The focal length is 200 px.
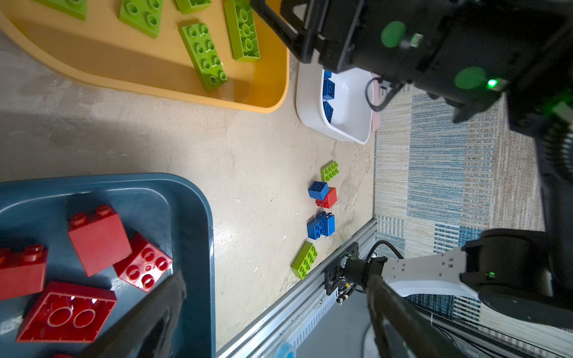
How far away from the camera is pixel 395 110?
71.0 cm

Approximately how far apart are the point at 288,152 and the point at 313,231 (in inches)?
6.66

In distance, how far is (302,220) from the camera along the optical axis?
40.8 centimetres

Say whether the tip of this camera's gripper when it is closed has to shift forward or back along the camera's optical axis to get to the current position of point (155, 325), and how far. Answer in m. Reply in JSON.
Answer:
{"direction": "back", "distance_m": 0.020}

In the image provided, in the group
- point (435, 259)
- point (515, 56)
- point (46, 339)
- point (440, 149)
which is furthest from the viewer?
point (440, 149)

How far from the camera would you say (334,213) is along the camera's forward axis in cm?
51.9

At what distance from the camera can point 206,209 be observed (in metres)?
0.187

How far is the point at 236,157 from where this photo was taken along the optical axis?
28.3cm

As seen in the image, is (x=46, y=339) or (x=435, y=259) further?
(x=435, y=259)

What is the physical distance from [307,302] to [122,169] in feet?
1.400

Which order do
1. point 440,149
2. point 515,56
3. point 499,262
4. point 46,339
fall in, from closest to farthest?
point 515,56 → point 46,339 → point 499,262 → point 440,149

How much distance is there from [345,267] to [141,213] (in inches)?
20.03

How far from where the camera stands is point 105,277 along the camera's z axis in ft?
0.612

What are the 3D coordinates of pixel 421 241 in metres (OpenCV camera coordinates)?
(0.494, 0.219, 0.689)

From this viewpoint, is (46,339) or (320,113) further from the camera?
(320,113)

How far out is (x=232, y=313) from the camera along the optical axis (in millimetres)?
296

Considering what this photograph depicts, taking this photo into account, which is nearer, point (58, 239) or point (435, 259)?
point (58, 239)

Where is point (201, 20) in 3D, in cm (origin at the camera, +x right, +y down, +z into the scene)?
(-9.1, -17.0, 23.6)

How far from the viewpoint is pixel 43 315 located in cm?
14.7

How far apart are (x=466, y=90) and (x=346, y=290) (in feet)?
1.862

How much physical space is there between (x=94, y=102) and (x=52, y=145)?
0.045m

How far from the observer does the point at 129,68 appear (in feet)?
0.621

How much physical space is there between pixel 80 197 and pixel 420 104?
0.838 metres

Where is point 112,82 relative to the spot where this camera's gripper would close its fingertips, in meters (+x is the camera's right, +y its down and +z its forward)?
(-0.111, -0.108, 0.039)

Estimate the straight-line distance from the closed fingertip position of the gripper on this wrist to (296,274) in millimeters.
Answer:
330

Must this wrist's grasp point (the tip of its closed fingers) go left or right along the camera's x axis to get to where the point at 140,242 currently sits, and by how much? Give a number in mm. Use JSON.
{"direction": "left", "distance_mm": 128}

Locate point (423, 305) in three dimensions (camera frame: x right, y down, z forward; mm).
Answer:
(508, 431, 700)
